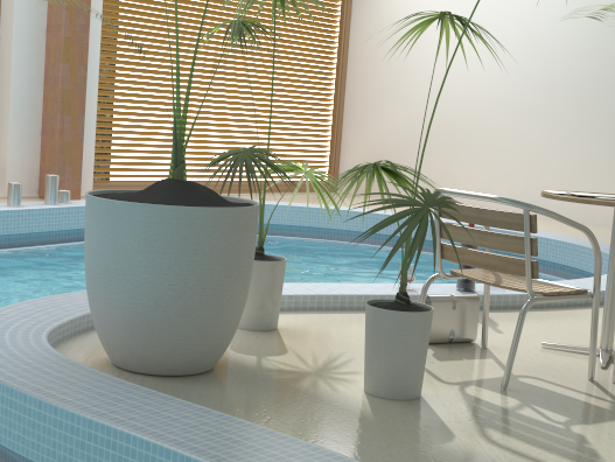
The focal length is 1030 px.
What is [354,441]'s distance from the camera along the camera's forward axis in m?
3.21

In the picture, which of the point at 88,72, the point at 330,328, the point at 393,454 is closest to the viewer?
the point at 393,454

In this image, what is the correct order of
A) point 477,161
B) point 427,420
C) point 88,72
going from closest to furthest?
1. point 427,420
2. point 88,72
3. point 477,161

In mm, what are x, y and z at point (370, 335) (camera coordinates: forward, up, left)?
(3753, -376, -225)

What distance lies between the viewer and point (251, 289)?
4.68 meters

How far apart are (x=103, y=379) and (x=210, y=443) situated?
2.28 ft

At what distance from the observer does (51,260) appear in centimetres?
793

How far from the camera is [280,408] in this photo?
3.50 meters

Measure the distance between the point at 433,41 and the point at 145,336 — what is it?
32.5 ft

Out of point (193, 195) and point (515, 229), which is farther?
point (515, 229)

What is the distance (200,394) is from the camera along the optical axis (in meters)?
3.59

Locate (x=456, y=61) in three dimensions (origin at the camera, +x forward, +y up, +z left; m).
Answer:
(12.75, 2.08, -1.82)

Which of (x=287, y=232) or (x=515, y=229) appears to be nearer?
(x=515, y=229)

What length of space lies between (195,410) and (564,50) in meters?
9.64

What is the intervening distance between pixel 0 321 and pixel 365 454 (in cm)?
176

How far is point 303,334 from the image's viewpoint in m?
4.73

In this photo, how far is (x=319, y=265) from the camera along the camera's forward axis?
881cm

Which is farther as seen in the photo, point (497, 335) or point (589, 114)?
point (589, 114)

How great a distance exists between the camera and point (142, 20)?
11.5 m

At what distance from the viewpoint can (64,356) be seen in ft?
11.9

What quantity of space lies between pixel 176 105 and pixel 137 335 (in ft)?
2.84

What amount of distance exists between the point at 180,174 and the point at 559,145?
28.7ft

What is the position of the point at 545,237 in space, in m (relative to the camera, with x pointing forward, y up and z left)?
(9.28, -0.06, -2.10)
